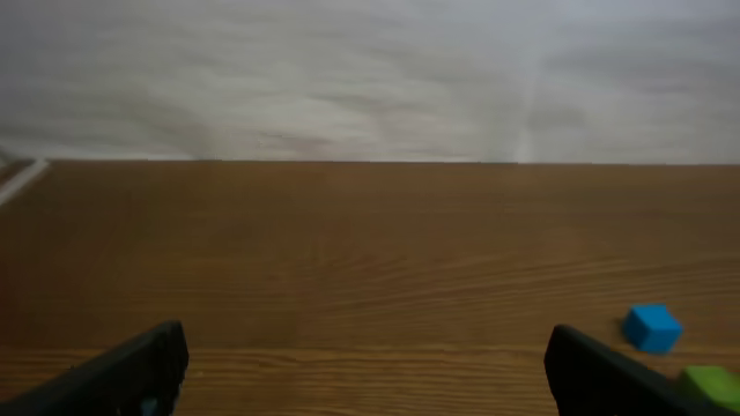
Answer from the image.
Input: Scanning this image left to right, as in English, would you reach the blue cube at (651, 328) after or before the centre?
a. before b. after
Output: b. after
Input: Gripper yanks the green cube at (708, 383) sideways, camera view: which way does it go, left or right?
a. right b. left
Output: b. left
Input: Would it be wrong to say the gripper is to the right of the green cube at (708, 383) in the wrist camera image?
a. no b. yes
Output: b. yes
